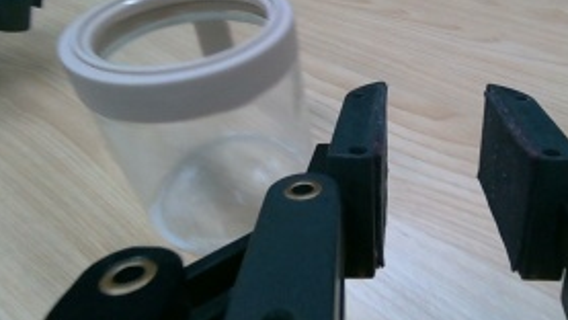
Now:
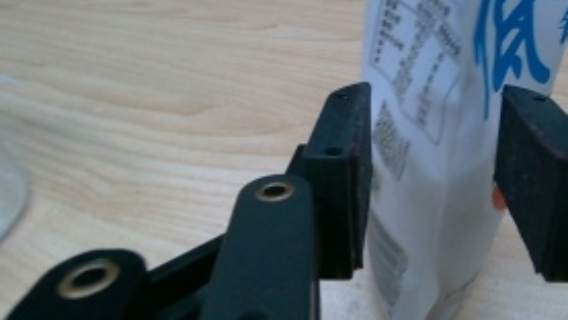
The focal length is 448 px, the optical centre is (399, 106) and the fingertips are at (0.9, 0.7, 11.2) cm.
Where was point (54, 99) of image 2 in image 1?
[311, 84]
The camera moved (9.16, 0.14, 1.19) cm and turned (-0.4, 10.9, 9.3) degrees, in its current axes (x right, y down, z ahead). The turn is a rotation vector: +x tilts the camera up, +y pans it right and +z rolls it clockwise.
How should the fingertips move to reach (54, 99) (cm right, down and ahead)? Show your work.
Same point in image 1: (311, 84)
Lens distortion: small
Without the rotation = (311, 84) rotated by (0.4, -10.9, -9.3) degrees = (215, 102)
Disparity in x = 215 − 54 = 161 px
Pixels from centre = 215 − 399 = -184 px
Depth = (focal length × move right − pixels from centre × move ahead) / disparity = (448 × 9.16 − (-184) × 1.19) / 161 = (4103.68 − (-218.96)) / 161 = 4322.64 / 161 = 26.8 cm
Right of the camera ≈ -20.9 cm
Down from the camera ≈ -0.4 cm
Offset = (right, down, depth) − fingertips = (-20.9, -0.4, 26.8) − (0.9, 0.7, 11.2) = (-21.8, -1.1, 15.6) cm
Between the fingers? no
